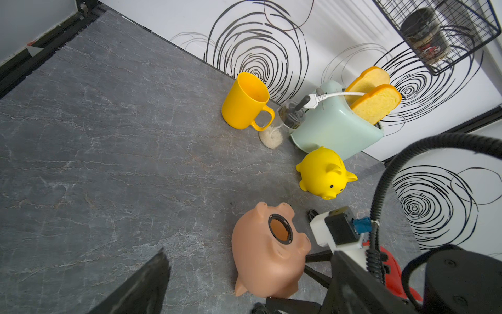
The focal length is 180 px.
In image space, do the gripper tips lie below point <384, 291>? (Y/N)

N.

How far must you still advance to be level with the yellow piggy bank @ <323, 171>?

28.3 centimeters.

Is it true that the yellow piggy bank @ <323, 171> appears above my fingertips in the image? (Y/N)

Y.

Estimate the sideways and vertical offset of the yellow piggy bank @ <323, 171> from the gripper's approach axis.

Right 16.9 centimeters, then down 11.8 centimeters.

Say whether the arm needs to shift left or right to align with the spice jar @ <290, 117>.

Right.

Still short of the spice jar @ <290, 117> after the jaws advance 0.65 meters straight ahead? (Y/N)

N.

